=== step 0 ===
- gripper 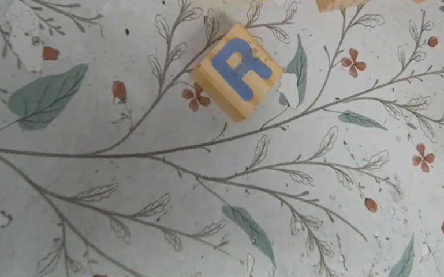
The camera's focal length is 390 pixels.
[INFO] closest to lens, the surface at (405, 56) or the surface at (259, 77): the surface at (259, 77)
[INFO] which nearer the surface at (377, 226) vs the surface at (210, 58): the surface at (210, 58)
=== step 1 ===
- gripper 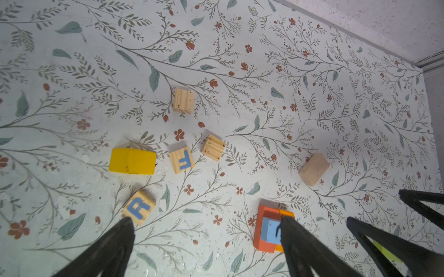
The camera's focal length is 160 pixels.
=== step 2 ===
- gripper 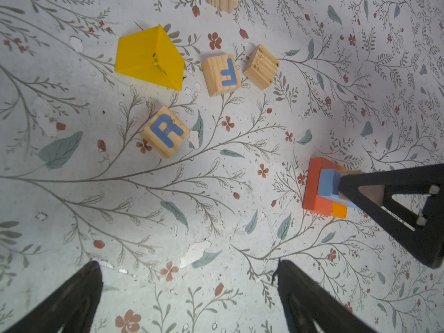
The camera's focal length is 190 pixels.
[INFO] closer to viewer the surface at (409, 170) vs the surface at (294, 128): the surface at (409, 170)
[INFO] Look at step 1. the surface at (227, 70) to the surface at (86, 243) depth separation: 96 mm
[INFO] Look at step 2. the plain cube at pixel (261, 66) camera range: 202 mm
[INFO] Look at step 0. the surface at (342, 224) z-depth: 191 mm
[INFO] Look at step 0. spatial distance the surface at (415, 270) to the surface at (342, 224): 49 mm
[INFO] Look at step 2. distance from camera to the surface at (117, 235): 138 mm
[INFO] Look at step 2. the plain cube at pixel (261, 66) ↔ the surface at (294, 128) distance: 82 mm
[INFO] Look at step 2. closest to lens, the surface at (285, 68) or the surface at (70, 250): the surface at (70, 250)
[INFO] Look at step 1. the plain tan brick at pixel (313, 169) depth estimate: 288 mm
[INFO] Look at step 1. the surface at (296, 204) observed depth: 284 mm
